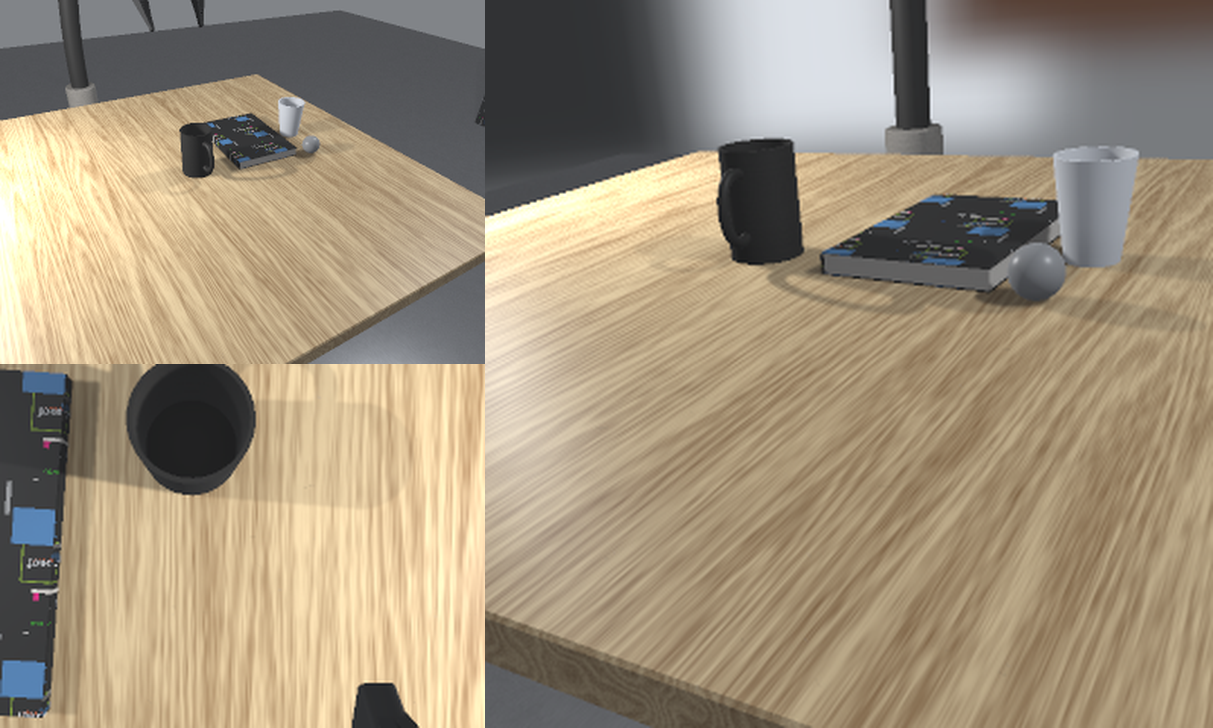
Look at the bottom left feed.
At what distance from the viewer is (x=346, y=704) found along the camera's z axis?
1.404 ft

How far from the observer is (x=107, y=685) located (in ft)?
1.357

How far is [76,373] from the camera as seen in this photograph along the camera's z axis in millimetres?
407

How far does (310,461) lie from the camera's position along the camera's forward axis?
42.2cm

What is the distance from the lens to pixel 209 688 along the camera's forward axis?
420 mm

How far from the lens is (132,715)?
416 mm
